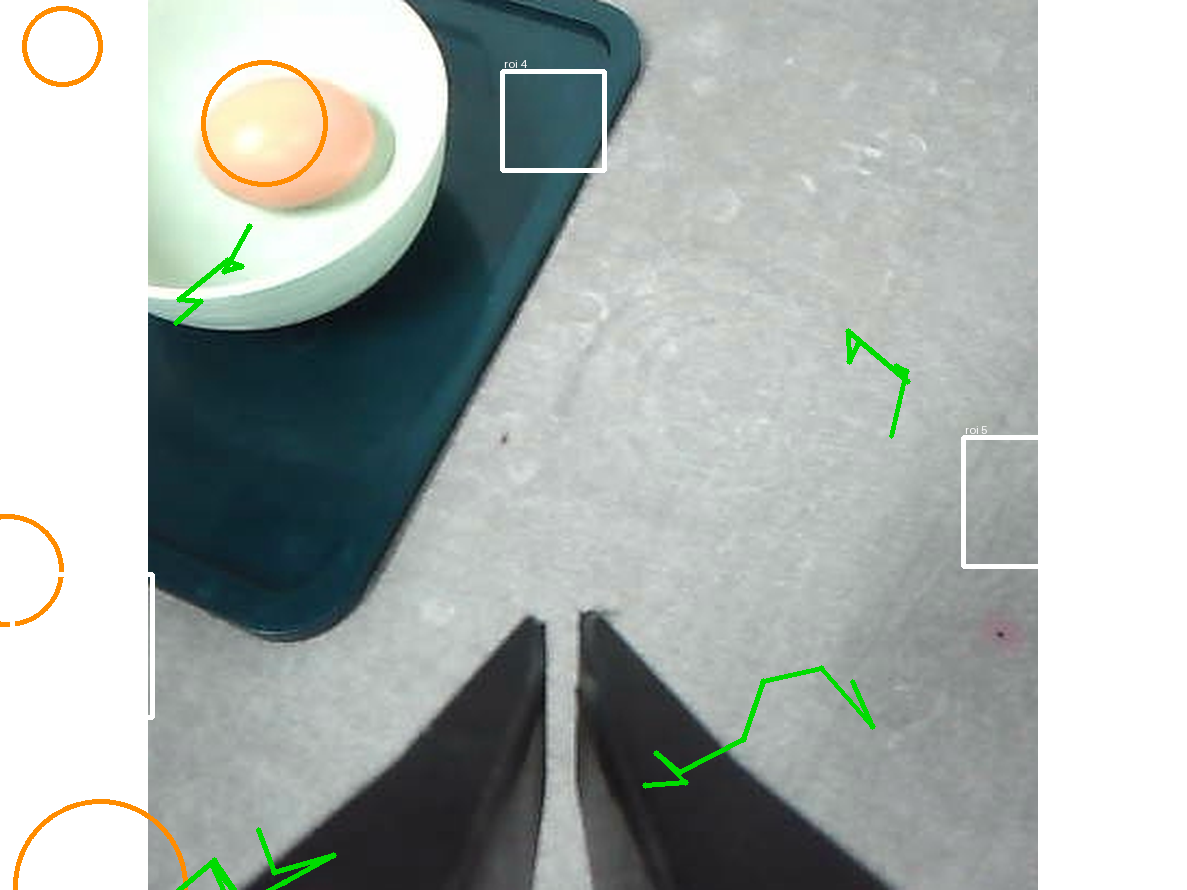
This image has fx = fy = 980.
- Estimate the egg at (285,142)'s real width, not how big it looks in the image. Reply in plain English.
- The width across the egg at (285,142) works out to 6.0 centimeters.
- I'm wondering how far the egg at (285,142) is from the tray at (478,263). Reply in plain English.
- Going straight from the tray at (478,263) to the egg at (285,142) covers 7.5 centimeters.
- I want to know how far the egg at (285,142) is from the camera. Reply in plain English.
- From the lens, the egg at (285,142) is about 32.7 centimeters away.
